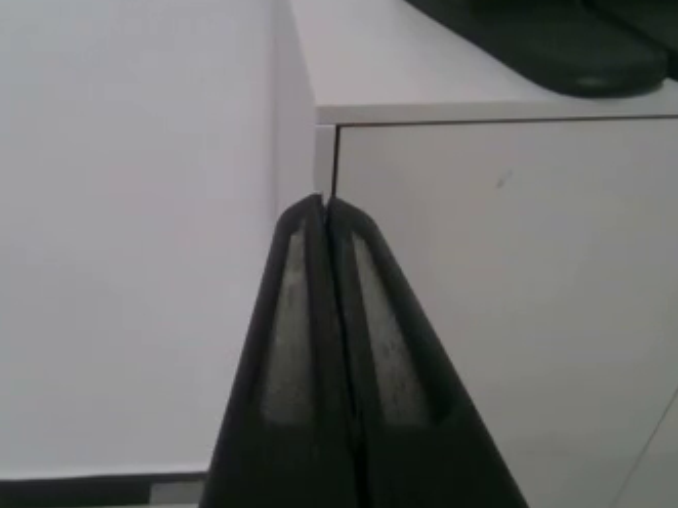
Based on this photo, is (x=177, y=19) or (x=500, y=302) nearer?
(x=500, y=302)

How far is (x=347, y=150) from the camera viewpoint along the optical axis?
0.27 metres

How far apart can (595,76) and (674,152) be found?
0.191 ft

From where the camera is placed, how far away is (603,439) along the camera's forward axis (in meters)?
0.44

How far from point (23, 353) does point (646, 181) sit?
1.876ft

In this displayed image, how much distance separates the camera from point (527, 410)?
0.41 metres

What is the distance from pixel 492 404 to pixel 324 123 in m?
0.21

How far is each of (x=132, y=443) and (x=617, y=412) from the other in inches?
20.79

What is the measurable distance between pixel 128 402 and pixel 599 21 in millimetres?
581

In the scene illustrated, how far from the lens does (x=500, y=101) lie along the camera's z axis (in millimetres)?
273

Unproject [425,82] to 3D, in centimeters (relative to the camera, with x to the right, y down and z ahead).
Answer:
(3.4, -7.1, 27.9)

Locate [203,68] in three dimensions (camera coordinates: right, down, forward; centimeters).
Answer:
(-10.4, -14.2, 50.0)

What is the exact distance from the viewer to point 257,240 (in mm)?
596

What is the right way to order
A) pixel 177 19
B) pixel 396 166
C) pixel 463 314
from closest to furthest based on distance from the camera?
pixel 396 166
pixel 463 314
pixel 177 19

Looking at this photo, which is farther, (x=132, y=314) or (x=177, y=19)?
(x=132, y=314)

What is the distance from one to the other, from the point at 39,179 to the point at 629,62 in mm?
441

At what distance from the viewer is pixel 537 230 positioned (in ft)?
1.04

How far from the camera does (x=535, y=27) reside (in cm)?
31.0

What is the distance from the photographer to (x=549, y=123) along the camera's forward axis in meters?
0.28

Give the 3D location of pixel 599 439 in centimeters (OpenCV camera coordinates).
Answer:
(16.2, 11.6, 44.1)

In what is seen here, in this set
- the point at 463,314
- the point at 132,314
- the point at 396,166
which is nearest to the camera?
the point at 396,166

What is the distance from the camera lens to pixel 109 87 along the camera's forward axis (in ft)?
1.63

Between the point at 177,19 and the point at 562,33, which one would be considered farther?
the point at 177,19
